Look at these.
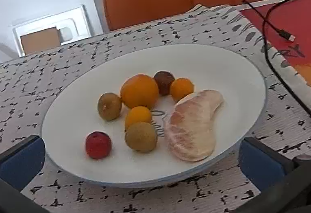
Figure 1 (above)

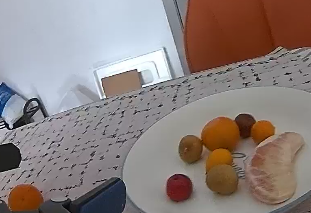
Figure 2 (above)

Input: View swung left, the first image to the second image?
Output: Yes.
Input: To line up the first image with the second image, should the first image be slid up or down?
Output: Down.
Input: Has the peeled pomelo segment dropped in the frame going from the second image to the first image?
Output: No.
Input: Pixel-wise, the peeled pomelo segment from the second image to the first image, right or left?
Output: Left.
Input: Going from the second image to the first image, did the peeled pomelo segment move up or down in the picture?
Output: Up.
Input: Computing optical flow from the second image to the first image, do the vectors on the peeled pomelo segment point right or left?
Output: Left.
